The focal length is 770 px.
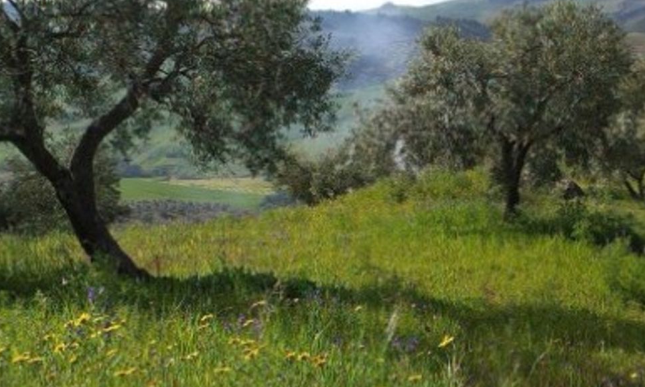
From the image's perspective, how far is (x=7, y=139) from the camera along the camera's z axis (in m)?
13.0

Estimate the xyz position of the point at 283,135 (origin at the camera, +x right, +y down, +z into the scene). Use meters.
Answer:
(-0.67, -1.07, 14.41)

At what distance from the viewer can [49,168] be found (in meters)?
13.6

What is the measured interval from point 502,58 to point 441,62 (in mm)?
2128

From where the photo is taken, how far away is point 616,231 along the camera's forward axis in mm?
21244

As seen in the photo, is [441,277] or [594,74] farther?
[594,74]

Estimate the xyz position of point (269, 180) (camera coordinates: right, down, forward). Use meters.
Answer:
(-1.22, -0.33, 19.00)

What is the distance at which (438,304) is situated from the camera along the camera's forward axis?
12.3m

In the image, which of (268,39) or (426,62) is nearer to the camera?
(268,39)

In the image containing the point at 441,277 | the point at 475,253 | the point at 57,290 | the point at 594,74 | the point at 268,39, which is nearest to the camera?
the point at 57,290

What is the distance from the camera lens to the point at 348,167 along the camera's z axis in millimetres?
57747

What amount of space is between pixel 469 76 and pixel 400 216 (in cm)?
531

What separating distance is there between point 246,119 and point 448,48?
1341 cm

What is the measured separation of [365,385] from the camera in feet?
17.3

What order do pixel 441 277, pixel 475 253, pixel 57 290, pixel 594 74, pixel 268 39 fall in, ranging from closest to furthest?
1. pixel 57 290
2. pixel 268 39
3. pixel 441 277
4. pixel 475 253
5. pixel 594 74

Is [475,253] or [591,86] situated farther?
[591,86]

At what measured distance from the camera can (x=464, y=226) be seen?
21.8 m

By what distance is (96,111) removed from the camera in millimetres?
14126

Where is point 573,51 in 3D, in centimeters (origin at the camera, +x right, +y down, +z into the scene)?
(788, -446, 2326)

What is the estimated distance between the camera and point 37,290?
976 centimetres

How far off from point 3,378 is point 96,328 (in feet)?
6.25

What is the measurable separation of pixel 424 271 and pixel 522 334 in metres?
5.79

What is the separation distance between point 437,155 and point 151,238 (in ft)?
40.6
